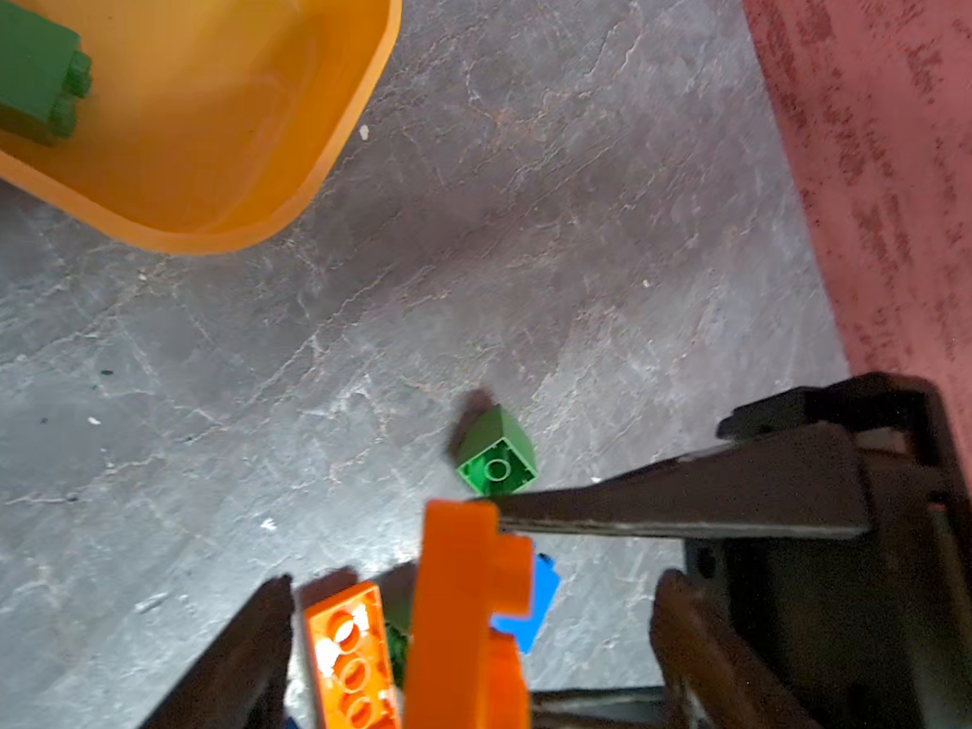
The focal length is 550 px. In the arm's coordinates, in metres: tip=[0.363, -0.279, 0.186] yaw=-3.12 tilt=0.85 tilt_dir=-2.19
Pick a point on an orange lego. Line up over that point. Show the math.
Orange lego: at (459, 650)
Going straight down, the gripper lands at: (469, 608)
Error right in the picture ≈ -0.010 m
Error up in the picture ≈ 0.000 m
Picture right, in the arm's axes = (cos(yaw), sin(yaw)) = (cos(-3.12), sin(-3.12)) = (-1.000, -0.022)
Picture up, in the arm's axes = (-sin(yaw), cos(yaw)) = (0.022, -1.000)
Move = error right × picture right + error up × picture up = -0.010 × (-1.000, -0.022) + 0.000 × (0.022, -1.000) = (0.010, 0.000) m
Goal = tip + move = (0.363, -0.279) + (0.010, 0.000) = (0.373, -0.279) m
Length of the move = √(0.010² + 0.000²) = 0.010 m
Already lined up (within 0.02 m)? 0.010 < 0.02, so yes
